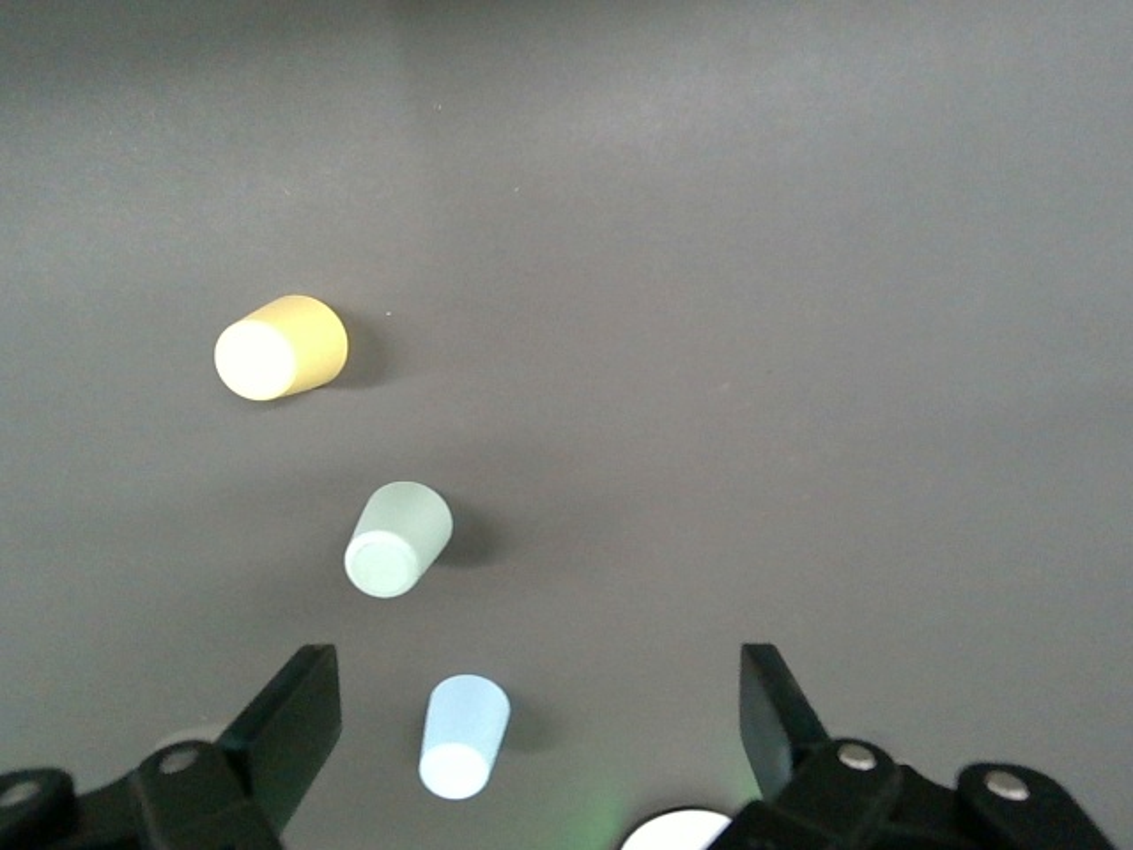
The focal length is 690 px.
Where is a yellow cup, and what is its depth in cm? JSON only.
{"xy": [285, 349], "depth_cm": 47.4}
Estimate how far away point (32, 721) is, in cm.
66.0
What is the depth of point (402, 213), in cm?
52.4
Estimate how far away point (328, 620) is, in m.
0.628
